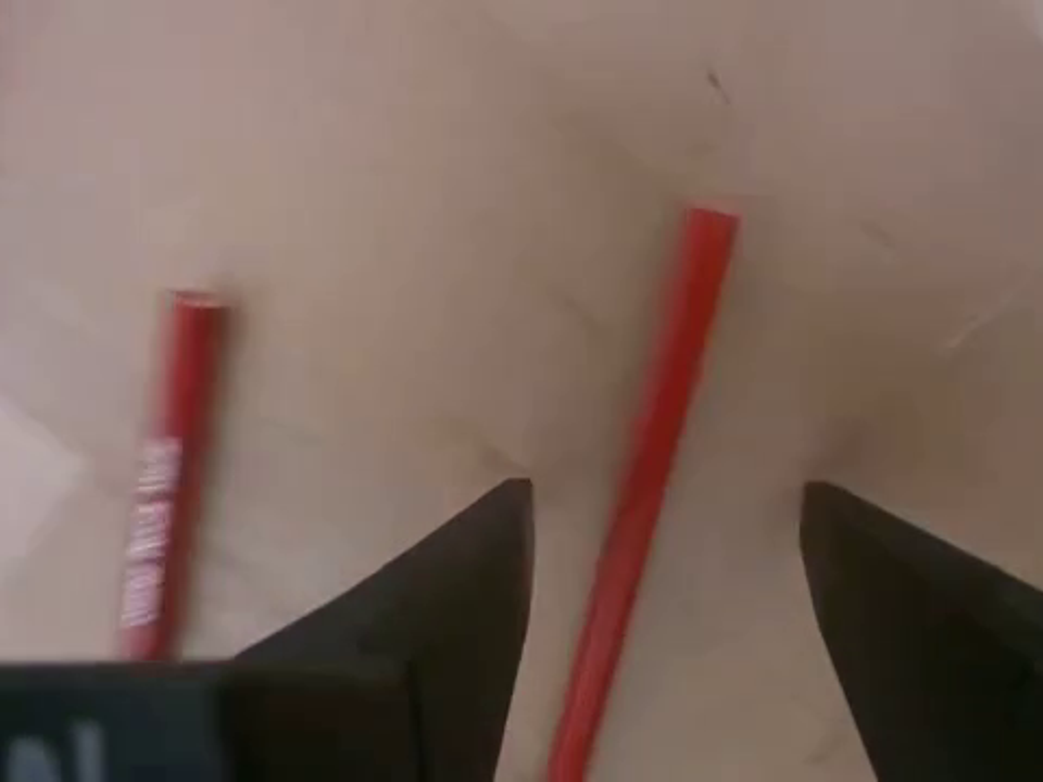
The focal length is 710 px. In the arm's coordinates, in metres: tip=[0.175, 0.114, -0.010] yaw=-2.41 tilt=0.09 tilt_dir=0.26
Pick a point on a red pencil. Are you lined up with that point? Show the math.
Red pencil: at (174, 446)
Spot straight below the gripper: (684, 507)
Offset right in the picture ≈ -0.078 m
Offset up in the picture ≈ 0.010 m
Picture right, in the arm's axes = (cos(yaw), sin(yaw)) = (cos(-2.41), sin(-2.41)) = (-0.744, -0.668)
Picture up, in the arm's axes = (-sin(yaw), cos(yaw)) = (0.668, -0.744)
Move = offset right × picture right + offset up × picture up = -0.078 × (-0.744, -0.668) + 0.010 × (0.668, -0.744) = (0.065, 0.045) m
New position = tip + move = (0.175, 0.114) + (0.065, 0.045) = (0.240, 0.159) m
Length of the move = √(0.065² + 0.045²) = 0.079 m
Lined up (within 0.02 m)? 0.079 ≥ 0.02, so no
